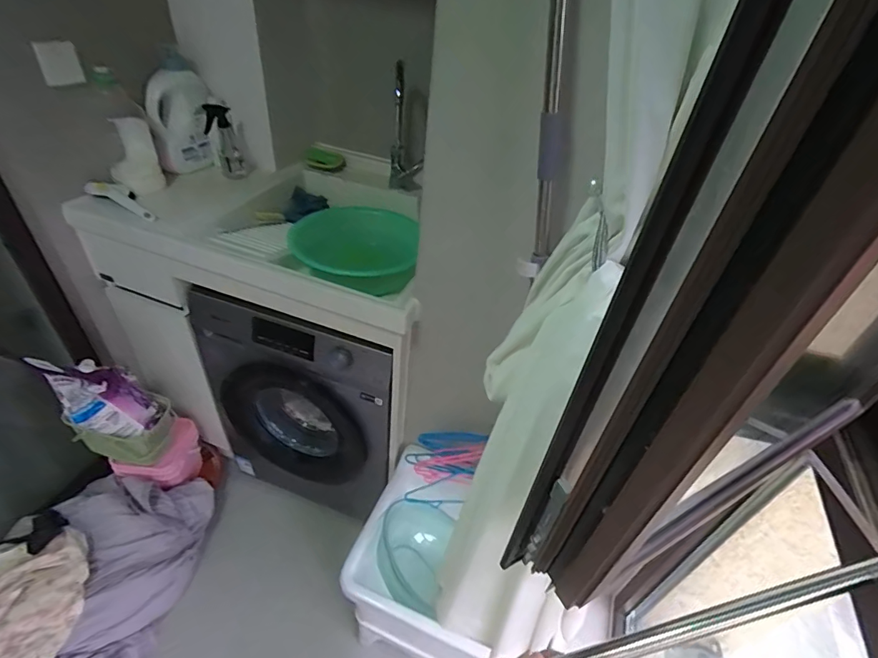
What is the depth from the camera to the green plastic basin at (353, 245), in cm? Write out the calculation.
Opposite edges: (287, 234), (417, 259)
Physical size parallel to the image plane ~ 32.9 cm
Apparent size = sqrt((417 - 287)**2 + (259 - 234)**2) = 132 px
Focal length ~ 460 px
Depth = focal length * physical size / apparent size = 460 * 32.9 / 132 = 114.7 cm
